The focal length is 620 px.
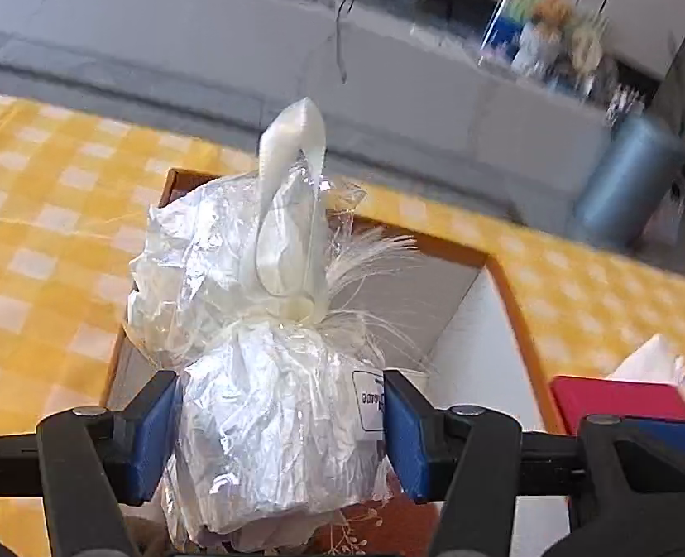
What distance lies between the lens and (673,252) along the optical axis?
78.38 inches

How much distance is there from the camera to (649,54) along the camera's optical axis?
1.925 m

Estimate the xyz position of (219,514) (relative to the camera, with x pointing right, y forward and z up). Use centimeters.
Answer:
(-2.5, 12.1, -5.0)

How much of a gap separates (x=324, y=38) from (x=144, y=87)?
0.502 metres

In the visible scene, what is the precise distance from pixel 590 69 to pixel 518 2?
1.070ft

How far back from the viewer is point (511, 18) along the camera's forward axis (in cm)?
180.1

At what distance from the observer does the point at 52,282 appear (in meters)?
0.381

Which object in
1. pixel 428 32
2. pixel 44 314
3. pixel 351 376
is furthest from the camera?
pixel 428 32

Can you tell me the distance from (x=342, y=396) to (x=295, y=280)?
0.032 metres

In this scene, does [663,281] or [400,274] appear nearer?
[400,274]

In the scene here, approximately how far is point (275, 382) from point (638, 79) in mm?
2278

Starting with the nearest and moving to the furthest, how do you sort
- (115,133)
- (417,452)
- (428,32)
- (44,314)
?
(417,452)
(44,314)
(115,133)
(428,32)

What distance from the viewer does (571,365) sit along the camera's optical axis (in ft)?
1.719

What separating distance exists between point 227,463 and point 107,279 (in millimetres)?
315

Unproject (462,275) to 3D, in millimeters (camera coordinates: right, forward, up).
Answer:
(77, 391, 2)

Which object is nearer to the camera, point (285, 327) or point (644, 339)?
point (285, 327)

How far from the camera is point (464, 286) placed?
0.397 m

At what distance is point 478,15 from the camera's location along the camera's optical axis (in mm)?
1824

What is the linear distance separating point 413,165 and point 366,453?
1.620m

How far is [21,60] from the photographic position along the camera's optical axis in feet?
4.563

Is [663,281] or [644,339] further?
[663,281]

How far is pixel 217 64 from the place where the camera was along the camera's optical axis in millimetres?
1604

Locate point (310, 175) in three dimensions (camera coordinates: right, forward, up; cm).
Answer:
(-0.8, 15.7, 2.6)
